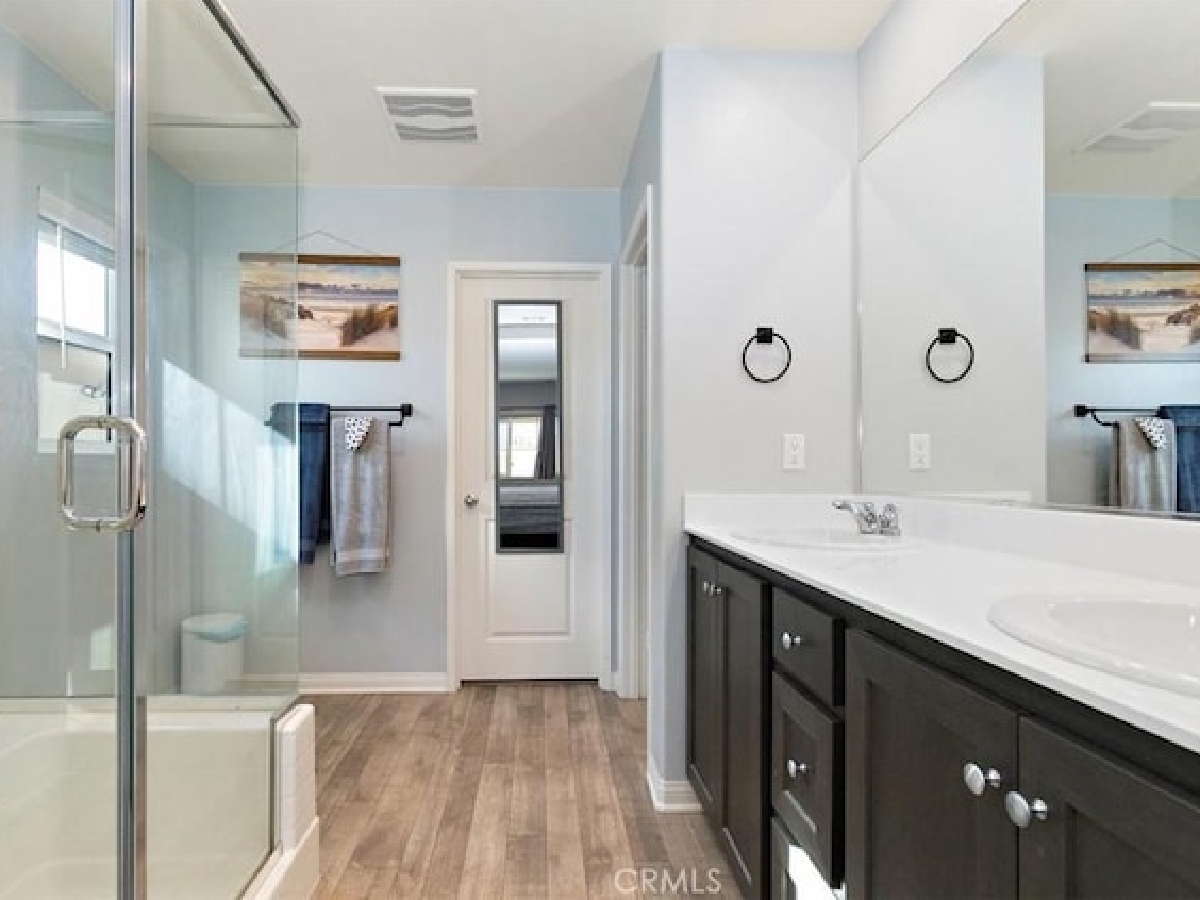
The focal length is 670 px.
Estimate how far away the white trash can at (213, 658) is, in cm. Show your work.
Endpoints: (213, 612), (213, 695)
Physical size ~ 23.8 cm
Apparent size = 695 - 612 = 83 px
Distance = focal length * physical size / apparent size = 670 * 23.8 / 83 = 192.1 cm
